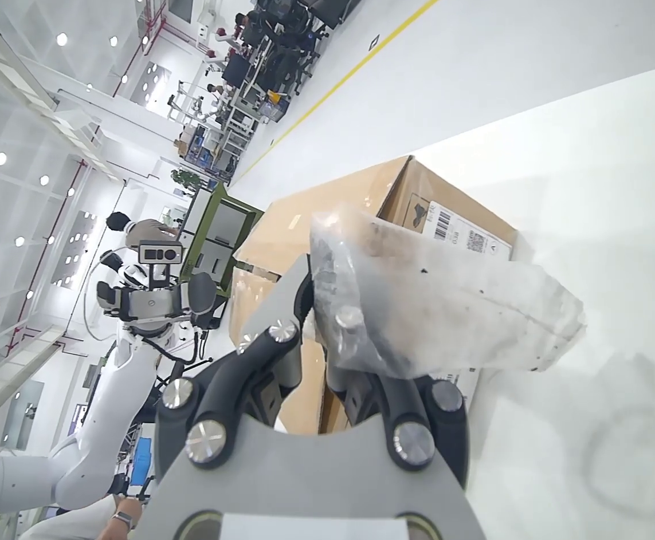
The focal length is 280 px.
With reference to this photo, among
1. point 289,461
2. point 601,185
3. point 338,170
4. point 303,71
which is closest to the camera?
point 289,461

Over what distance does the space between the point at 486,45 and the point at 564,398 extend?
1.638 m

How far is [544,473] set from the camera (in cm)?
20.7

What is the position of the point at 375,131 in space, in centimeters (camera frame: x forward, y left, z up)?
(181.9, -31.3, 94.3)

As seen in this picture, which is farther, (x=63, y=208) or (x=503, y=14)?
(x=63, y=208)

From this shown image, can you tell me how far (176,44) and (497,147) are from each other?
7.764 m

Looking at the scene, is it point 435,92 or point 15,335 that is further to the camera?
point 15,335

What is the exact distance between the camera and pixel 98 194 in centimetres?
565.2

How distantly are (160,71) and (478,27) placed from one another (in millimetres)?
6797

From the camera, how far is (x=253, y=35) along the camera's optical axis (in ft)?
12.131

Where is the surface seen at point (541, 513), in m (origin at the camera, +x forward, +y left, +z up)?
(0.200, -0.164, -0.187)

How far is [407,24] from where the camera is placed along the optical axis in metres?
1.889

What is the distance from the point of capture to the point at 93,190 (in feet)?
18.393

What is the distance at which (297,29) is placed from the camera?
3687 mm

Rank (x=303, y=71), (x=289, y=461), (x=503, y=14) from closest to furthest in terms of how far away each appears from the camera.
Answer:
(x=289, y=461)
(x=503, y=14)
(x=303, y=71)

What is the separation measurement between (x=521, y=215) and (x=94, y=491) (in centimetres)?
82.0

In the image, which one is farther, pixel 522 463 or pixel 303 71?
pixel 303 71

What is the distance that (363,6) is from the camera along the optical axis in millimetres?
2857

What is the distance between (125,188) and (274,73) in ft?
13.822

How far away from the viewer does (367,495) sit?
0.178 feet

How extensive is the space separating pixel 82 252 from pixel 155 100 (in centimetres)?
370.1

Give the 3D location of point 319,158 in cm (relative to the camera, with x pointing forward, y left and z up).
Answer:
(250.0, 9.6, 103.4)

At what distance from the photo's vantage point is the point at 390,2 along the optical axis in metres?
2.250
